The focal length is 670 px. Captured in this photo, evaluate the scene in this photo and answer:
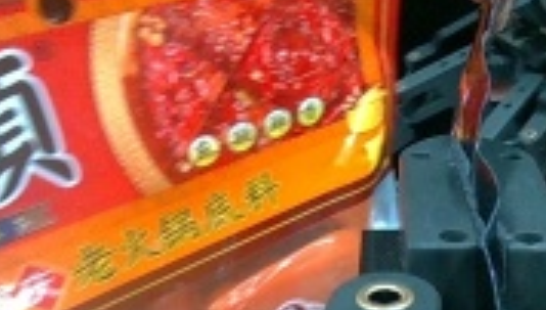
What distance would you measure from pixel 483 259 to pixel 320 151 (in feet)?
0.403

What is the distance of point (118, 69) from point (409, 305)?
0.382 feet

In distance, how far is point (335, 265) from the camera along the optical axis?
0.212m

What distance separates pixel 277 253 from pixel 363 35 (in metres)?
0.071

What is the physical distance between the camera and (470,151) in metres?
0.116

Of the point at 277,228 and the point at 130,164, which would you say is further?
the point at 277,228

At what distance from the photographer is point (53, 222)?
17.4 centimetres

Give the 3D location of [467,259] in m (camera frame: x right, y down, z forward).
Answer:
(0.025, 0.013, 0.083)

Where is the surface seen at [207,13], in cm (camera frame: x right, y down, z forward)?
(-1.5, -3.5, 17.8)

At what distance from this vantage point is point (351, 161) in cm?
21.1

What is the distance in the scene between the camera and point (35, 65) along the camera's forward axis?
0.163 metres

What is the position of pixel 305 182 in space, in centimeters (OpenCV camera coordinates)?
(1.0, 0.9, 20.5)

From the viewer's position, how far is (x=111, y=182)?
0.584ft

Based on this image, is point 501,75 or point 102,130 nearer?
point 102,130

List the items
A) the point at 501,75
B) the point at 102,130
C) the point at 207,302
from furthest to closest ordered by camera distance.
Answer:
the point at 501,75
the point at 207,302
the point at 102,130

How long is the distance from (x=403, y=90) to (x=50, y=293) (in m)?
0.193

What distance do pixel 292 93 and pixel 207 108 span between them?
0.026 meters

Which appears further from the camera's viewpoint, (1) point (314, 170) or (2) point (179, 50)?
(1) point (314, 170)

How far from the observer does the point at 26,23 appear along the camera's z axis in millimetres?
160

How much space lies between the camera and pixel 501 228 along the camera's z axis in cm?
8.6

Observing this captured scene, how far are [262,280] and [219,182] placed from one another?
0.033m

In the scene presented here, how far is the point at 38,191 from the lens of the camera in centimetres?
17.0

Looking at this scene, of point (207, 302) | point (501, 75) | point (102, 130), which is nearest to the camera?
point (102, 130)
